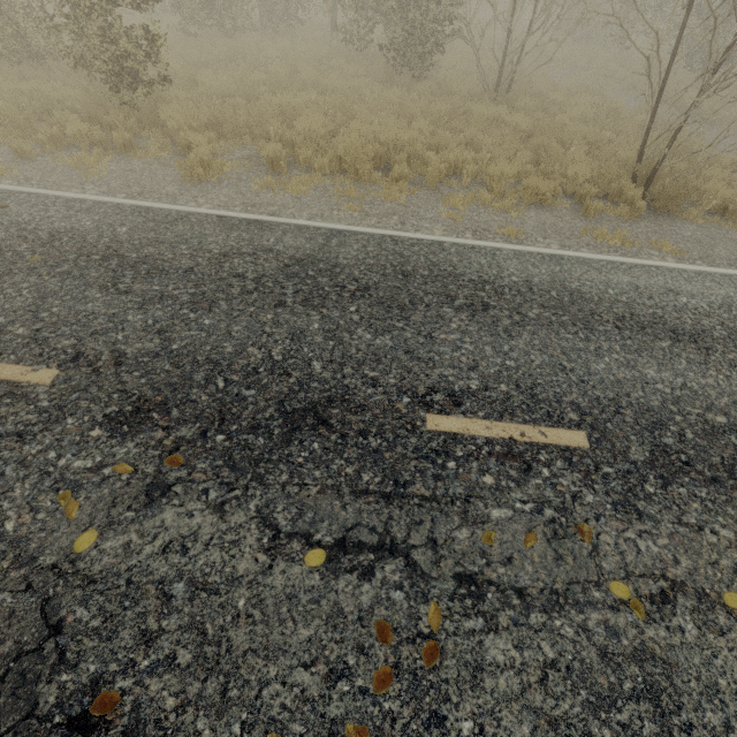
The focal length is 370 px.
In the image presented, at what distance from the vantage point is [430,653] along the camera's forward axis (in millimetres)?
2305

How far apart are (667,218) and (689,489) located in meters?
6.78

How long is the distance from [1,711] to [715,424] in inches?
231

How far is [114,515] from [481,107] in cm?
1230

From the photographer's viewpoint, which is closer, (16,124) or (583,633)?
(583,633)

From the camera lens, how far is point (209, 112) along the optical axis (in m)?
9.49

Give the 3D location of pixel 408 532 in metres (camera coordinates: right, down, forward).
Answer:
(0.30, 1.23, 2.77)

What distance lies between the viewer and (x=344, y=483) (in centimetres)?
298

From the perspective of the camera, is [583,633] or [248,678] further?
[583,633]

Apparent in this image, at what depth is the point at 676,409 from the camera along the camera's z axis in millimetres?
3762

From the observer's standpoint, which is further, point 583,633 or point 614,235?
point 614,235

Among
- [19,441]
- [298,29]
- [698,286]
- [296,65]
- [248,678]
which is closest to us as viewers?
[248,678]

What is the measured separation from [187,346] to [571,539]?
3897mm

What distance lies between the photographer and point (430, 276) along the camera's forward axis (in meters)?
5.06

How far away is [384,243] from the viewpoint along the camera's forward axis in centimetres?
563

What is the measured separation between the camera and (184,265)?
188 inches

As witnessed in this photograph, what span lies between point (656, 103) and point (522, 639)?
9.52 meters

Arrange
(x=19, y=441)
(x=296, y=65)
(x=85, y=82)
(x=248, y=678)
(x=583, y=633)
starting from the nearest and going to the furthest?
(x=248, y=678)
(x=583, y=633)
(x=19, y=441)
(x=85, y=82)
(x=296, y=65)

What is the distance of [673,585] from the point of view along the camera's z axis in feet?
8.76

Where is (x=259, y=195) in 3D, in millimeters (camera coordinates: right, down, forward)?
(-1997, -3180, 6762)

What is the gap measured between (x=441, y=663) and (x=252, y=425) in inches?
87.0

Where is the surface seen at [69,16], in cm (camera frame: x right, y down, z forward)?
(-599, -705, 738)

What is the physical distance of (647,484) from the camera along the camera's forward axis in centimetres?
318
